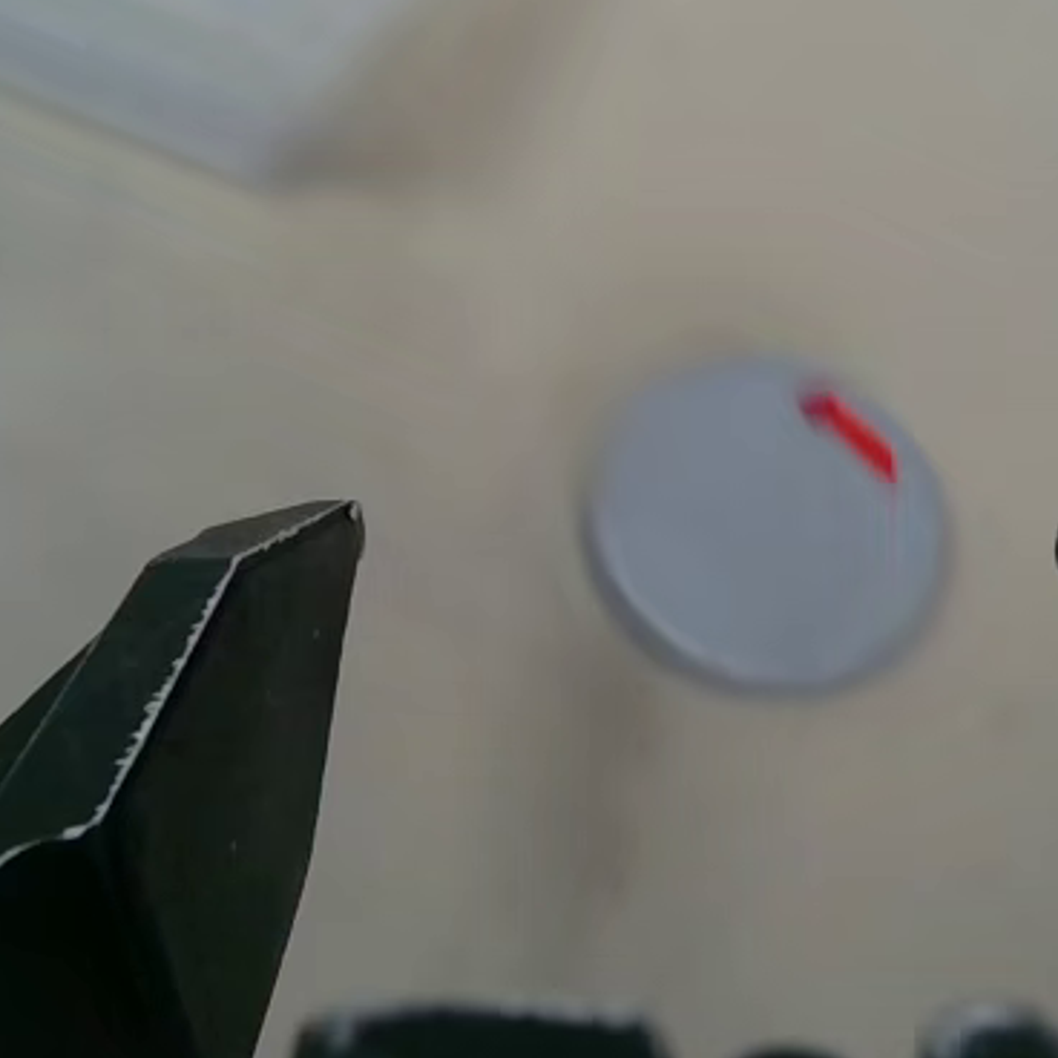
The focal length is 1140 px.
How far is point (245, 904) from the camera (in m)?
0.07
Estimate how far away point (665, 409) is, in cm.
18.5
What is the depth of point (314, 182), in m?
0.20
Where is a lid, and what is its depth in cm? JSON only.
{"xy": [766, 524], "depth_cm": 17.7}
